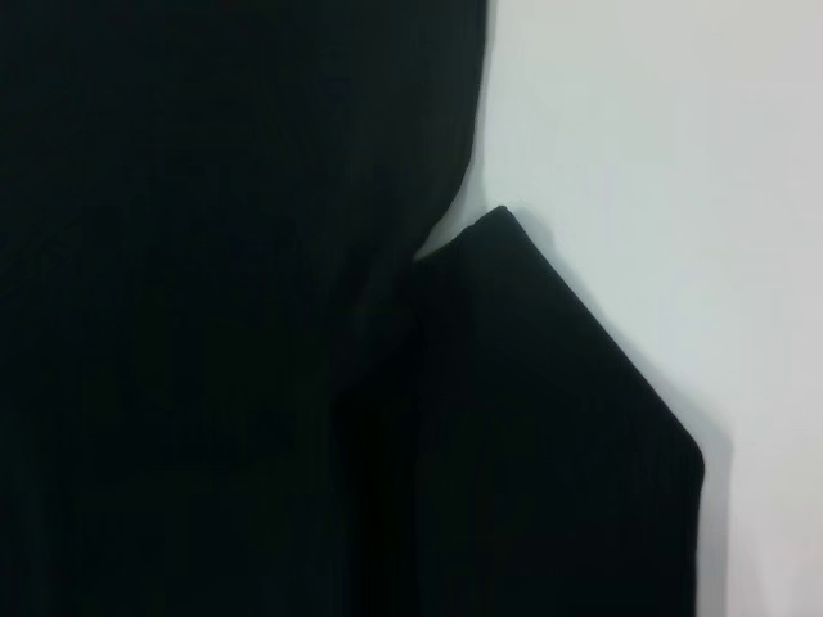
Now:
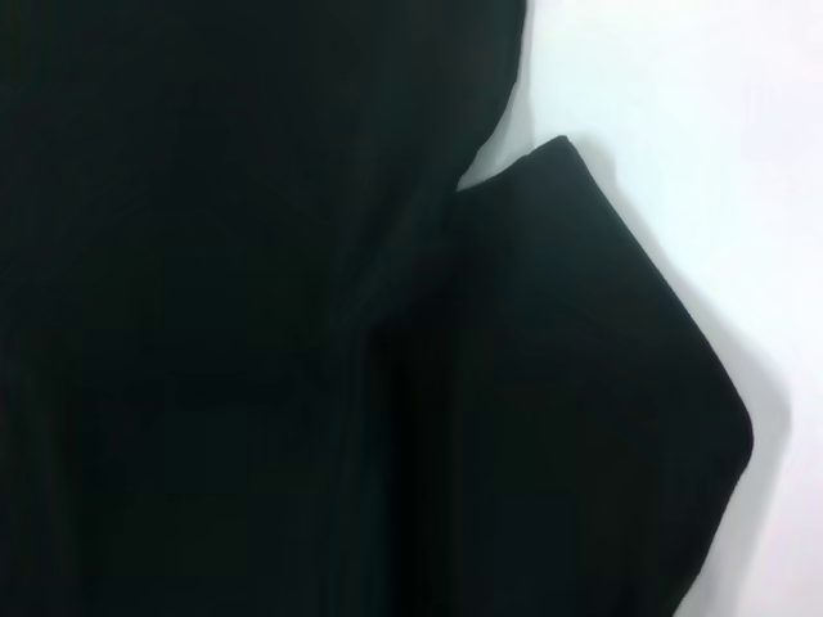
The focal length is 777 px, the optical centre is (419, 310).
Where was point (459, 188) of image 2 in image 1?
[415, 258]
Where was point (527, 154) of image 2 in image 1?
[472, 224]
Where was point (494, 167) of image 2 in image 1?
[444, 238]
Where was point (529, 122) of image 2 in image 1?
[474, 193]
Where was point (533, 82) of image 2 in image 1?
[477, 156]
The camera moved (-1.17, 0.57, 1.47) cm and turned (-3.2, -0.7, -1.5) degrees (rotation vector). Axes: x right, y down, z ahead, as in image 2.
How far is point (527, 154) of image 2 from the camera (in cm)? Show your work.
Match in image 1: (472, 224)
Lens distortion: small
Corrected for the turn = (472, 224) rotated by (3.2, 0.7, 1.5) degrees = (485, 181)
Parallax in x = 485 − 527 = -42 px
Pixels from centre = 485 − 419 = 66 px
Depth = (focal length × move right − pixels from centre × move ahead) ÷ parallax = (777 × (-1.17) − 66 × 1.47) ÷ (-42) = (-909.09 − 97.02) ÷ (-42) = -1006.11 ÷ (-42) = 24.0 cm
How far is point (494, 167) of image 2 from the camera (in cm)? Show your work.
Match in image 1: (444, 238)
Lens distortion: small
Corrected for the turn = (444, 238) rotated by (3.2, 0.7, 1.5) degrees = (456, 195)
Parallax in x = 456 − 494 = -38 px
Pixels from centre = 456 − 419 = 37 px
Depth = (focal length × move right − pixels from centre × move ahead) ÷ parallax = (777 × (-1.17) − 37 × 1.47) ÷ (-38) = (-909.09 − 54.39) ÷ (-38) = -963.48 ÷ (-38) = 25.4 cm
